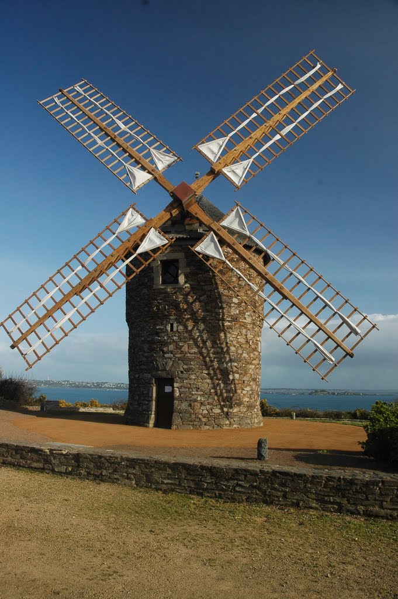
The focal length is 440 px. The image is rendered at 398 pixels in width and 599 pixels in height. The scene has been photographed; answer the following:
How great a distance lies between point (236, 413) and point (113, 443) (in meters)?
4.67

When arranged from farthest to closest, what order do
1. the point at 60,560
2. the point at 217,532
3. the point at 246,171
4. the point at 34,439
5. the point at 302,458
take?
the point at 246,171
the point at 34,439
the point at 302,458
the point at 217,532
the point at 60,560

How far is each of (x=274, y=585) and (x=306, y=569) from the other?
0.56 metres

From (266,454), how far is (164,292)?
741cm

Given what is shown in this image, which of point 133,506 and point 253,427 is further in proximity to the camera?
point 253,427

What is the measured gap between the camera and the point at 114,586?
15.3 feet

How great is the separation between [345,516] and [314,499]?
0.50 m

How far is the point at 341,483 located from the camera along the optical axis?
22.6 feet

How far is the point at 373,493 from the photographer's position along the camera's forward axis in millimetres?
6715

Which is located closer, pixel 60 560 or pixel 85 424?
pixel 60 560

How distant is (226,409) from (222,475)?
6.78m

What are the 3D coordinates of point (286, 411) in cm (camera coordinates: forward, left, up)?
(2306, -463, -591)

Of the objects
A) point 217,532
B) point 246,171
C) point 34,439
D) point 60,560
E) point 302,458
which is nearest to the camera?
point 60,560

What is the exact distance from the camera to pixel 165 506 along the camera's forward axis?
721 cm

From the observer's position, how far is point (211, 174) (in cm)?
1418

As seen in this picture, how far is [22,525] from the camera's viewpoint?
20.7 feet

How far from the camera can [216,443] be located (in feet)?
37.6

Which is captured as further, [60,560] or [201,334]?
[201,334]

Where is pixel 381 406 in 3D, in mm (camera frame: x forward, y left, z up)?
(9203, -3846, -2262)

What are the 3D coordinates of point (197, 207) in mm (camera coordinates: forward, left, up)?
(14102, 38, 2956)

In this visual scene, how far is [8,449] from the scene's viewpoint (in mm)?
9727

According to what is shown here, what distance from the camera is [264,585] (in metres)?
4.75

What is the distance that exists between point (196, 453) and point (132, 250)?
22.9ft
